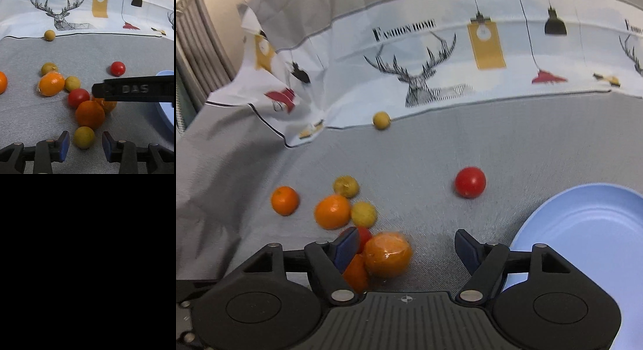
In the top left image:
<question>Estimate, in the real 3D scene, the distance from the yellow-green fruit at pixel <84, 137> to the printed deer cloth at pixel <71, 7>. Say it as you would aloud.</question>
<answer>forty-five centimetres</answer>
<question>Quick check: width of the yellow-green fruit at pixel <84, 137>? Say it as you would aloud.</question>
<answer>three centimetres</answer>
